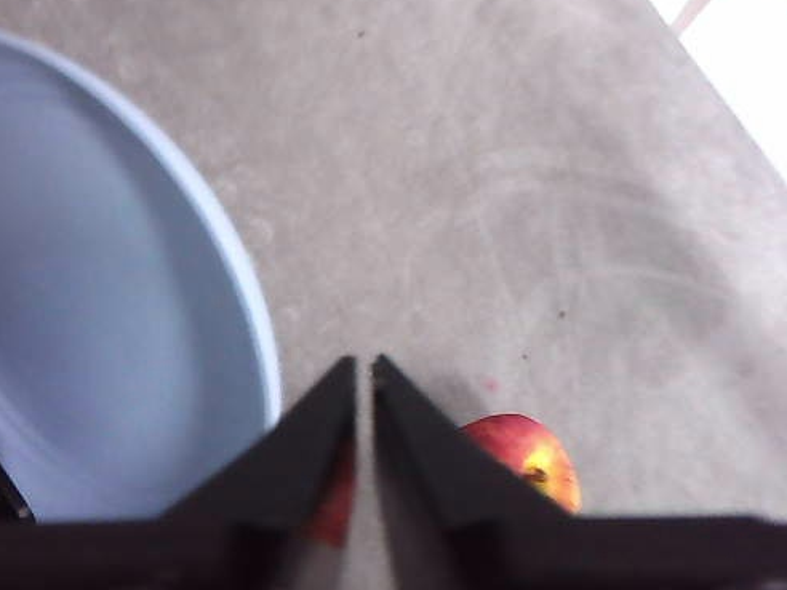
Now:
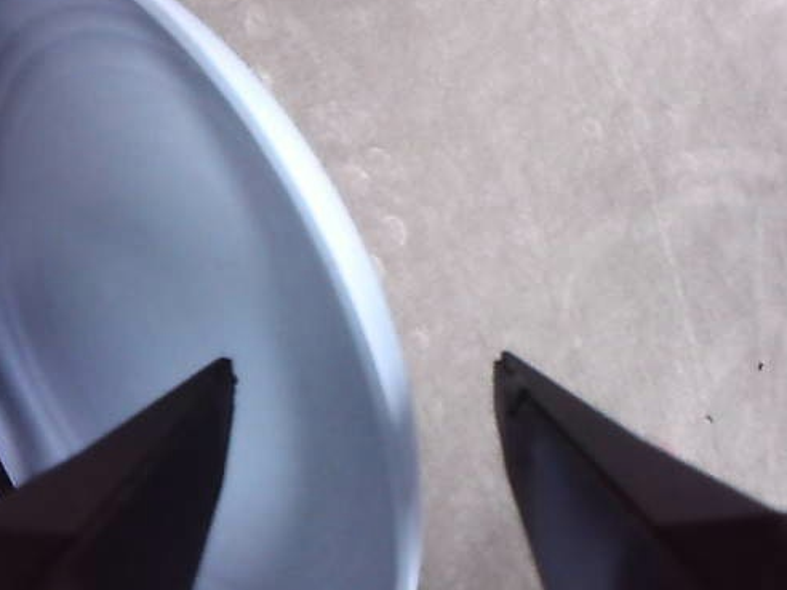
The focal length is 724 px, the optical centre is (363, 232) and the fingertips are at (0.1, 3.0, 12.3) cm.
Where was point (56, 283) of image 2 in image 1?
out of view
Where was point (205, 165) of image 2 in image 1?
[116, 180]
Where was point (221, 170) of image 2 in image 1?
[128, 182]
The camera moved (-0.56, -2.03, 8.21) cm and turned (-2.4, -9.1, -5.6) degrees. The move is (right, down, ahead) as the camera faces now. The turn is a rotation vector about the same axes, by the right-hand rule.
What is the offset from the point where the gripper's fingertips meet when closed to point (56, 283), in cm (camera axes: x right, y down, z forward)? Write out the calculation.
In image 1: out of view, so can't triangulate
Estimated depth: about 21.0 cm
Right of the camera = (x - centre x) * depth / focal length = (56 - 363) * 21.0 / 724 = -8.9 cm
Down from the camera = (y - centre y) * depth / focal length = (283 - 232) * 21.0 / 724 = 1.5 cm
Offset = (right, down, depth) - fingertips = (-8.9, 1.5, 21.0) - (0.1, 3.0, 12.3) = (-9.0, -1.5, 8.7) cm
Would the fingertips close on that exact spot? no
